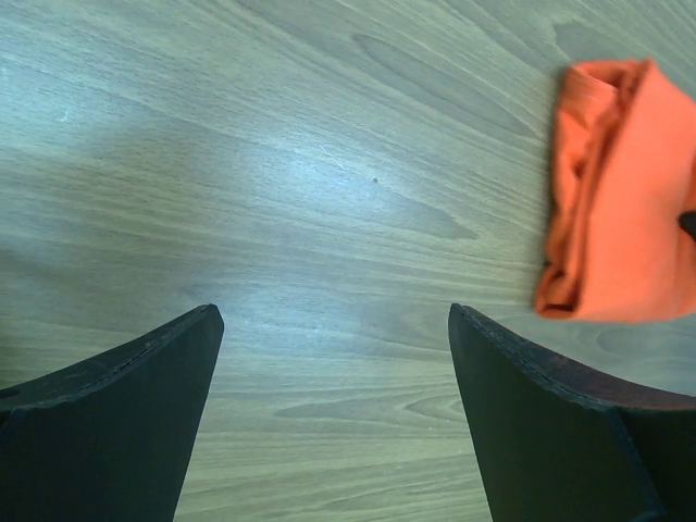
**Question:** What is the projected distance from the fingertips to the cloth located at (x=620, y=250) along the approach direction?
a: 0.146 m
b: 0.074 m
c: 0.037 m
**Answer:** a: 0.146 m

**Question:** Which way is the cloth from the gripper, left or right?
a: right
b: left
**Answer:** a: right

